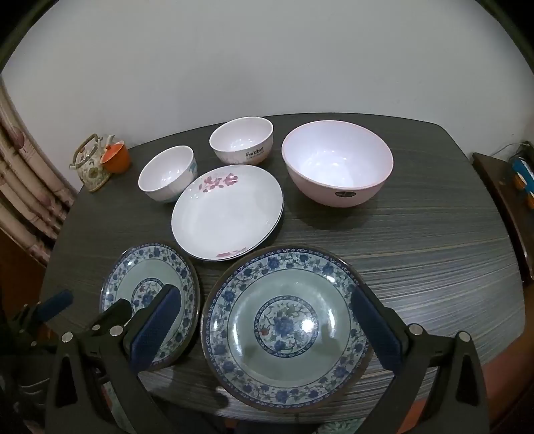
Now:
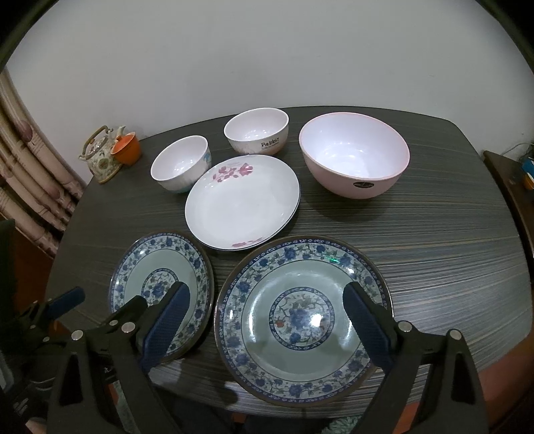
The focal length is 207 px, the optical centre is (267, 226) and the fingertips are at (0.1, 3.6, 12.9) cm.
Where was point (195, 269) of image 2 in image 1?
[182, 279]
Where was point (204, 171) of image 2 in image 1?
[190, 181]
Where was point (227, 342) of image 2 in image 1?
[214, 350]
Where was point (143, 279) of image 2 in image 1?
[132, 288]
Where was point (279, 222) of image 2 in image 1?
[262, 232]
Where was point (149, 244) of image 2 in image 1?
[137, 254]
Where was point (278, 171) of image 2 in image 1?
[262, 181]
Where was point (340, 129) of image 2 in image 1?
[324, 137]
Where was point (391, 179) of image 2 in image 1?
[373, 188]
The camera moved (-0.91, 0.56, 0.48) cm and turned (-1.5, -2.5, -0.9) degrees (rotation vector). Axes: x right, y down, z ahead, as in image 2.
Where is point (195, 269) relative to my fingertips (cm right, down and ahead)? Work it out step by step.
Same point in image 1: (182, 279)
Lens distortion: small
With the camera's turn undone = (182, 279) rotated by (1.5, 2.5, 0.9) degrees = (192, 271)
Shift in x = 192 − 195 = -3 px, too small to triangulate
Depth by eye ≈ 25.4 cm
Right of the camera ≈ -9.3 cm
Down from the camera ≈ 5.6 cm
Offset = (right, down, depth) − fingertips = (-9.3, 5.6, 25.4) − (0.1, 3.6, 12.9) = (-9.4, 2.0, 12.5) cm
Between the fingers? no
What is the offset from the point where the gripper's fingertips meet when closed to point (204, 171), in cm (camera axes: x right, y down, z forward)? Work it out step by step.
Same point in image 1: (190, 181)
Lens distortion: small
With the camera's turn undone = (190, 181) rotated by (1.5, 2.5, 0.9) degrees = (200, 175)
Shift in x = 200 − 204 = -4 px, too small to triangulate
Depth by eye ≈ 31.6 cm
Right of the camera ≈ -10.1 cm
Down from the camera ≈ -8.9 cm
Offset = (right, down, depth) − fingertips = (-10.1, -8.9, 31.6) − (0.1, 3.6, 12.9) = (-10.2, -12.5, 18.7) cm
Between the fingers? no
